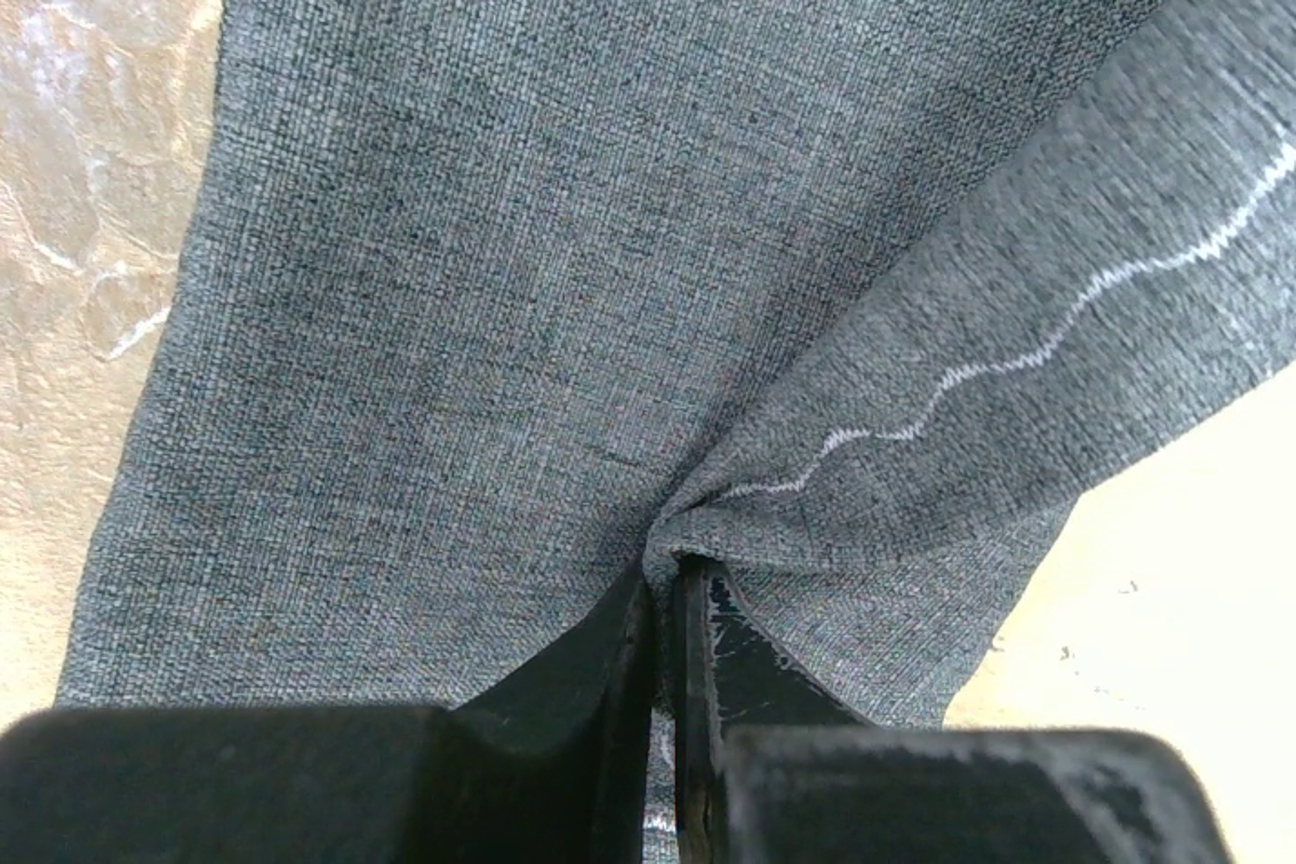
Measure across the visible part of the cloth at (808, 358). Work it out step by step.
Real size ~ 16.4 cm
Opposite edges: (157, 358), (1289, 358)
Apparent size = 1289 - 157 = 1132 px
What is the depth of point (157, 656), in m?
0.126
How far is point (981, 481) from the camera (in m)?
0.120
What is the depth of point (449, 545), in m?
0.134
